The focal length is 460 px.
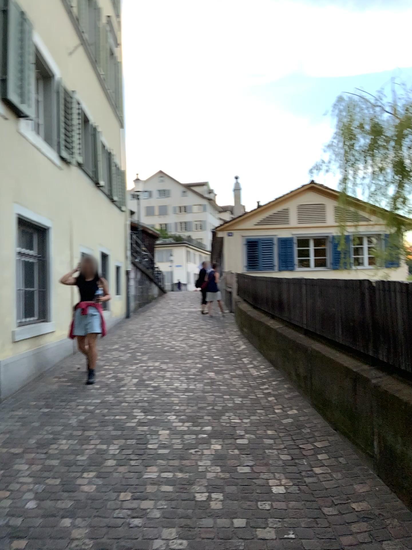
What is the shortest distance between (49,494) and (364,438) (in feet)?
7.10

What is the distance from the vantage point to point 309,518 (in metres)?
2.68

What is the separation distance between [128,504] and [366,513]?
4.68 ft

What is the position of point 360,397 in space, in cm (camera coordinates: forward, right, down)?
(333, 113, 93)

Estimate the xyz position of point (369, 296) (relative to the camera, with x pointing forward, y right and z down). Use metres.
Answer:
(3.39, 1.21, 0.20)

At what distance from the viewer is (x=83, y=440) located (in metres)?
3.83

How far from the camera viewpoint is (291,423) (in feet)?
13.7

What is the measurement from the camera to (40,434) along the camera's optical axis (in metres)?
3.98

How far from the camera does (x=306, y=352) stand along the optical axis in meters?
4.75

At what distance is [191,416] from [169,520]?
175 centimetres

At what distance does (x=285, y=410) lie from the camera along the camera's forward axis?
4516mm

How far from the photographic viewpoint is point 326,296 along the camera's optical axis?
4301mm

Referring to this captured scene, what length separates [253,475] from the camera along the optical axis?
321 centimetres

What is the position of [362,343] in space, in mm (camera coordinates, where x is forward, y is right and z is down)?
(3520, 1208, 573)

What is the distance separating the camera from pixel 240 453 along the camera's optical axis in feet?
11.7
